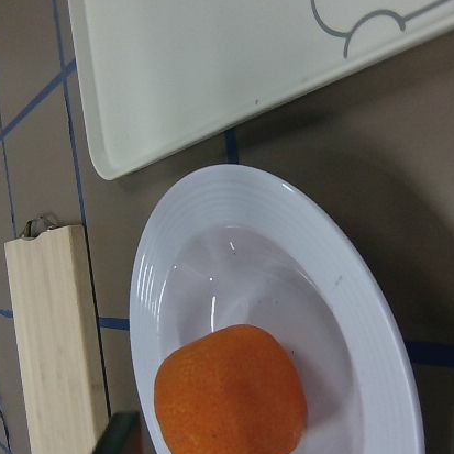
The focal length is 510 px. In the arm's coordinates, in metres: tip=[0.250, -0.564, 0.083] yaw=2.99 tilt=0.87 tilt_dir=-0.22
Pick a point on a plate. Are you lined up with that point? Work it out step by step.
Plate: pixel (385, 346)
Spot straight below the gripper: (383, 385)
Gap right in the image ≈ 0.003 m
Gap up in the image ≈ 0.016 m
Image right, in the arm's axes = (cos(yaw), sin(yaw)) = (cos(2.99), sin(2.99)) = (-0.989, 0.151)
Image up, in the arm's axes = (-sin(yaw), cos(yaw)) = (-0.151, -0.989)
Move = gap right × image right + gap up × image up = 0.003 × (-0.989, 0.151) + 0.016 × (-0.151, -0.989) = (-0.005, -0.015) m
Goal = tip + move = (0.250, -0.564) + (-0.005, -0.015) = (0.245, -0.579) m
Length of the move = √((-0.005)² + (-0.015)²) = 0.016 m
Lined up (within 0.02 m)? 0.016 < 0.02, so yes
